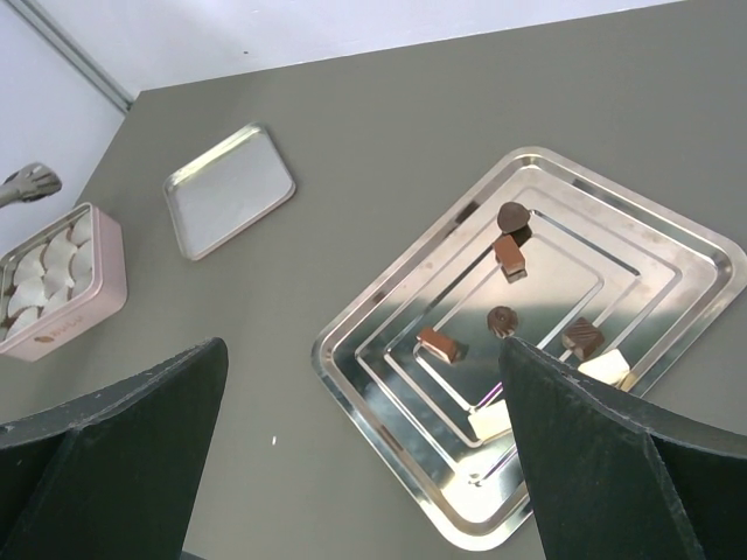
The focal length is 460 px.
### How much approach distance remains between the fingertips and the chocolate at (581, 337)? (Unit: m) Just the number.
0.136

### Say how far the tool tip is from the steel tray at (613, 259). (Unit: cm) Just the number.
36.4

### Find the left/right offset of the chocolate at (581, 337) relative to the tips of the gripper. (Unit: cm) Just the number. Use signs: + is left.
-18.4

